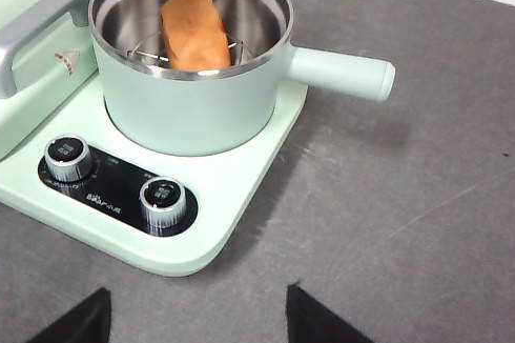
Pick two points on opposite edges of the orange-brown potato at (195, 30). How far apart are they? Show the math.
Real size ≈ 4.6 cm
Endpoints: (164, 38), (222, 25)
Apparent size = sqrt((222 - 164)^2 + (38 - 25)^2) = 59 px
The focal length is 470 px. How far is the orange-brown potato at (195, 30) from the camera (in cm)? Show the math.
Depth = focal length * real size / apparent size = 470 * 4.6 / 59 = 36.6 cm
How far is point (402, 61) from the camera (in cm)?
55.7
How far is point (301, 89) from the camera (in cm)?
44.0
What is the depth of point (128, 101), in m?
0.36
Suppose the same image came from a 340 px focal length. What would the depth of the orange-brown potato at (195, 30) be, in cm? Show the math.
Depth = focal length * real size / apparent size = 340 * 4.6 / 59 = 26.5 cm
